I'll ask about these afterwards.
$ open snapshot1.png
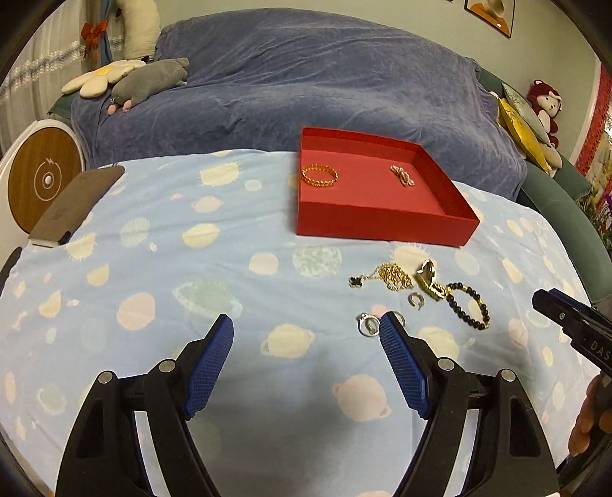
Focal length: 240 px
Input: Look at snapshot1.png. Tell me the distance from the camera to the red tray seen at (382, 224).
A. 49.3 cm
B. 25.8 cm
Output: B. 25.8 cm
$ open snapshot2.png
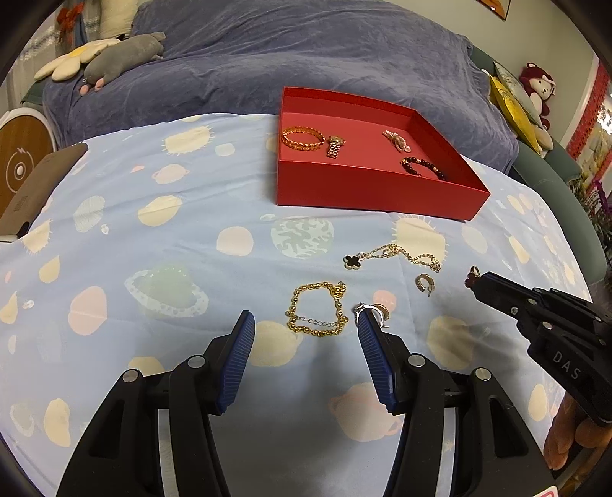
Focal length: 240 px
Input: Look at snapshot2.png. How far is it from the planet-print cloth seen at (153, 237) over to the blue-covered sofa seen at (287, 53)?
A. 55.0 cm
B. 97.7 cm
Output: B. 97.7 cm
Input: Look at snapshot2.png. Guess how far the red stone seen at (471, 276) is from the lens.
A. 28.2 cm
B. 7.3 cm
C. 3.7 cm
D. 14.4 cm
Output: D. 14.4 cm
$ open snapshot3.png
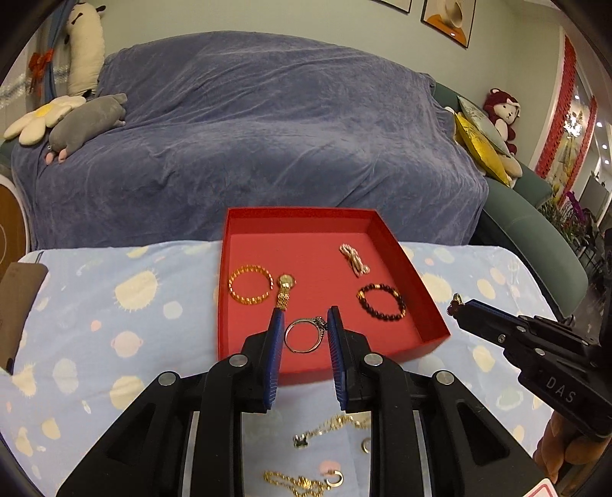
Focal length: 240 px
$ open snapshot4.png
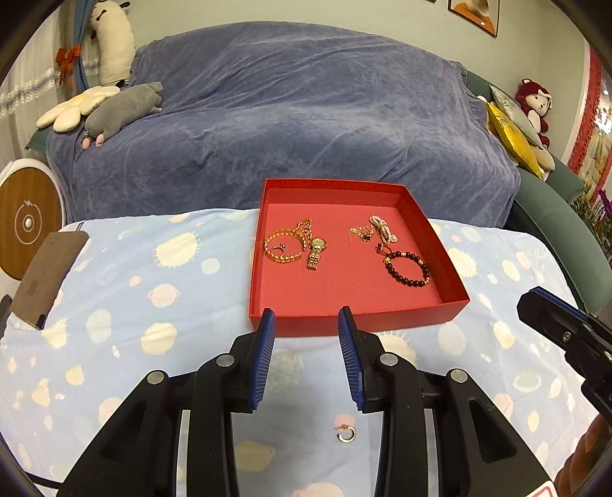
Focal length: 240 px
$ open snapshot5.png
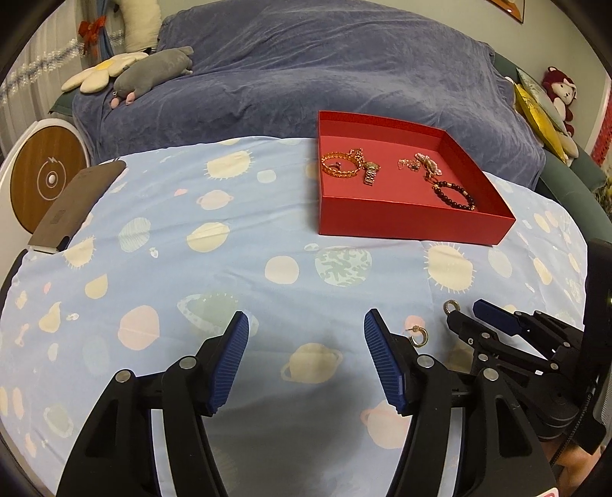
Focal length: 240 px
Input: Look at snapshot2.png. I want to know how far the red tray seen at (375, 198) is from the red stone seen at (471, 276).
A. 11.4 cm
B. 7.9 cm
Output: A. 11.4 cm
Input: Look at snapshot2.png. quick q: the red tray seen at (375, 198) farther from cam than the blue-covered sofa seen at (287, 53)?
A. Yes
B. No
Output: B. No
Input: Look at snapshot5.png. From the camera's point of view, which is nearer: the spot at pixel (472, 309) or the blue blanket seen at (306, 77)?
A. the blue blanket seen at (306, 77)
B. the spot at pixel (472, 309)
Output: B. the spot at pixel (472, 309)
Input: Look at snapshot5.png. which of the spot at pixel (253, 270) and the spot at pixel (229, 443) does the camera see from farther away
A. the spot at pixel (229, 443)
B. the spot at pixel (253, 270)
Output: B. the spot at pixel (253, 270)
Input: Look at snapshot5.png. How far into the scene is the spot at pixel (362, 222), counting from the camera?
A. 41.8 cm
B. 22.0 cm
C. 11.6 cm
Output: B. 22.0 cm
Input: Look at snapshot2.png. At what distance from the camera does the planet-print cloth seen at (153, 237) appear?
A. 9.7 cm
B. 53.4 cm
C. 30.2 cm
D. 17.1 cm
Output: D. 17.1 cm
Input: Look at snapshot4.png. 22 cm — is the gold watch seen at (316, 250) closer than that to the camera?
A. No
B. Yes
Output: A. No
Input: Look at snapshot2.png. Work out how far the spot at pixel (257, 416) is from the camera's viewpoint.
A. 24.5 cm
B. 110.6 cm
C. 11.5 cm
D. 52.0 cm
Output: C. 11.5 cm
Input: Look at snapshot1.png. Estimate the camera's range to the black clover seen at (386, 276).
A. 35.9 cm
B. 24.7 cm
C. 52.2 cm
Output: B. 24.7 cm
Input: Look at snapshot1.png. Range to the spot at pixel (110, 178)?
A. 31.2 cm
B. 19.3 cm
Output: A. 31.2 cm
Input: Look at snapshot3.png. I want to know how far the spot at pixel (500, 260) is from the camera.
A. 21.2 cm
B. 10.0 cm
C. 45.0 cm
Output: C. 45.0 cm
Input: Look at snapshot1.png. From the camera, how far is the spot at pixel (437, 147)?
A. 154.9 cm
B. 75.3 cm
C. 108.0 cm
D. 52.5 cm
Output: B. 75.3 cm
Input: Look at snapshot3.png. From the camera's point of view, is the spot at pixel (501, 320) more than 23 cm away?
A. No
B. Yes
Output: A. No
